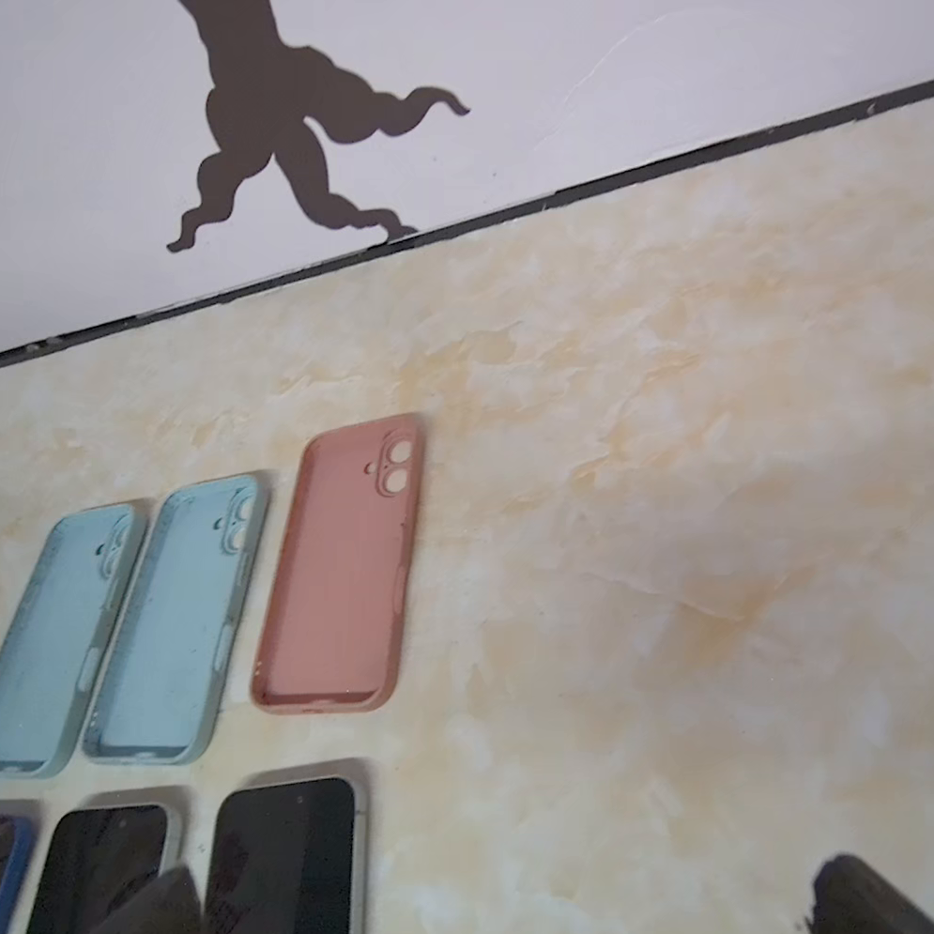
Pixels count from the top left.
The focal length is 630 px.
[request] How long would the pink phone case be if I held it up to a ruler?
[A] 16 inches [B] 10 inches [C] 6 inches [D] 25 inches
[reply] C
